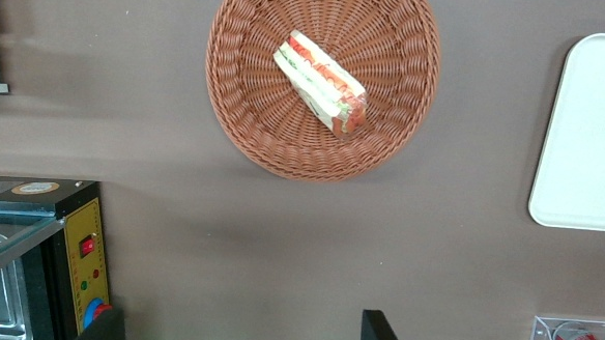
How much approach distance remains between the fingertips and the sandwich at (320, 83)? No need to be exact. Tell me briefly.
The gripper's remaining advance to be level with the sandwich at (320, 83) is 13 in.
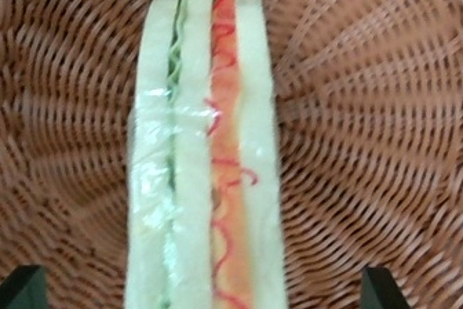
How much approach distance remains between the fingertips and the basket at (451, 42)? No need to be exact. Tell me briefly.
The gripper's remaining advance to be level with the basket at (451, 42) is 4 in.
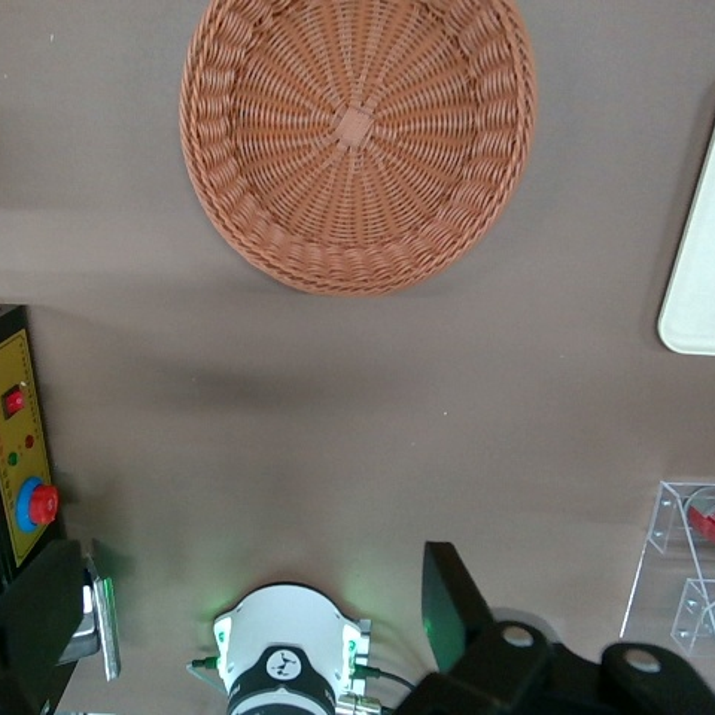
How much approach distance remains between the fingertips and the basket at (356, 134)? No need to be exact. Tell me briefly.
The gripper's remaining advance to be level with the basket at (356, 134) is 16 in.
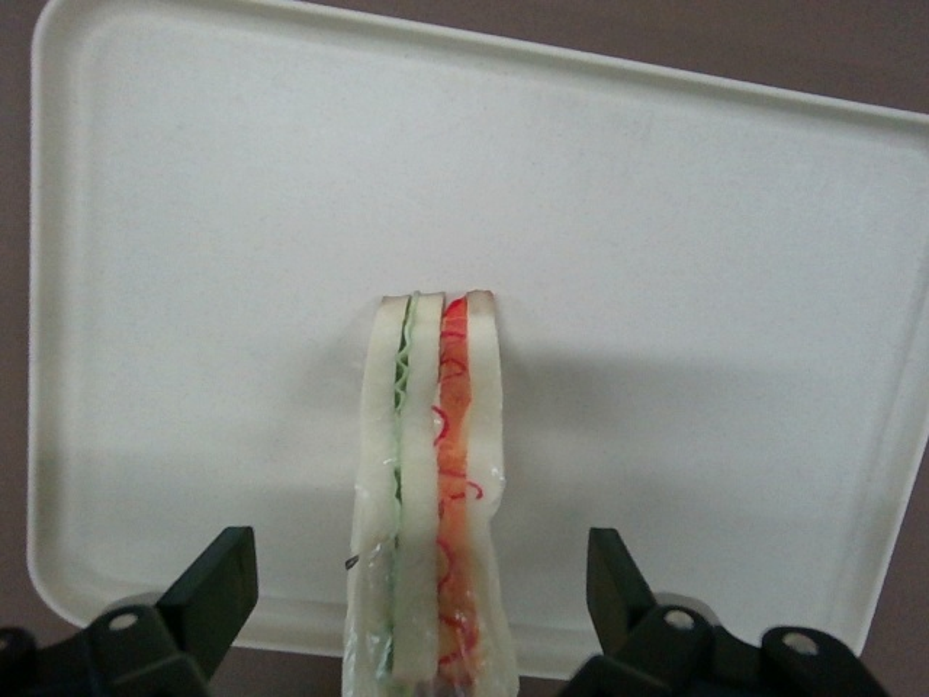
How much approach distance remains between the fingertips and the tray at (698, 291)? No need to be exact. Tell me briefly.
The gripper's remaining advance to be level with the tray at (698, 291) is 3 in.
